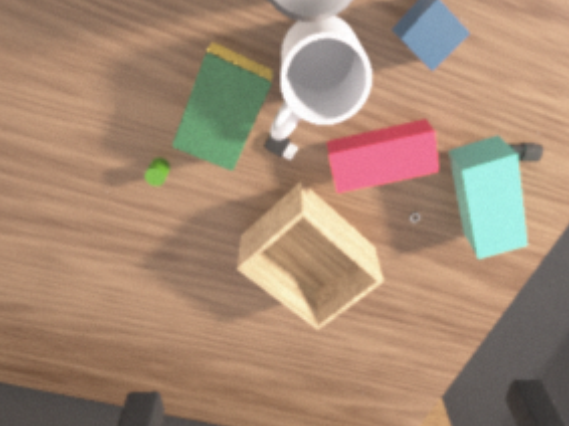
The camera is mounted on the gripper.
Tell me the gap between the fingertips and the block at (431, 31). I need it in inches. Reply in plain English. Straight-line range from the fingertips to the block at (431, 31): 13.5 inches.
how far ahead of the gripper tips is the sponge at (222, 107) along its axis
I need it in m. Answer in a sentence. The gripper's remaining advance to be level with the sponge at (222, 107) is 0.324 metres.
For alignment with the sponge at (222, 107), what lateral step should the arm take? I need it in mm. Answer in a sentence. The arm's lateral step to align the jaws with the sponge at (222, 107) is 66 millimetres to the left.
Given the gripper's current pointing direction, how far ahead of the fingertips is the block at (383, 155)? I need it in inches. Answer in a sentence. The forward offset of the block at (383, 155) from the gripper's fingertips along the gripper's axis is 13.0 inches.
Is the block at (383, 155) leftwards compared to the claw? no
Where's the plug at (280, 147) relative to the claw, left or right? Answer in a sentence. For alignment with the plug at (280, 147), the direction of travel is left.
